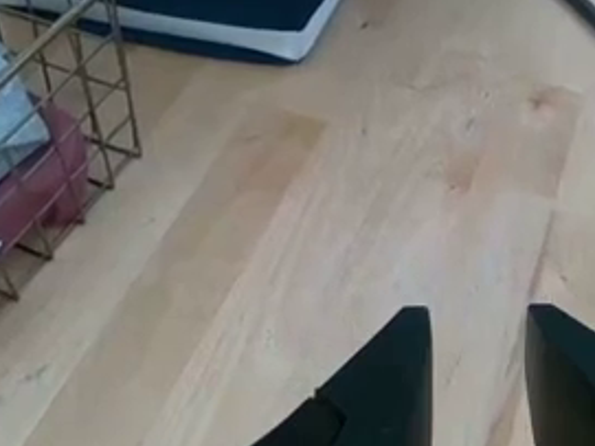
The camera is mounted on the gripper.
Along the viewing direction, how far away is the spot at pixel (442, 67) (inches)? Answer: Looks like 17.7 inches.
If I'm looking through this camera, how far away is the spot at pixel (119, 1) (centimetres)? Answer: The depth is 45.0 centimetres.
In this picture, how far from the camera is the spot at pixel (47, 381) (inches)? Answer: I'd estimate 13.6 inches.
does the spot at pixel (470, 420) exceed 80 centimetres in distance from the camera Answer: no
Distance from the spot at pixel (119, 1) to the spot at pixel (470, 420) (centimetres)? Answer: Looks like 32.1 centimetres.
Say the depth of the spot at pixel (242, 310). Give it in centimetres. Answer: 35.6 centimetres.
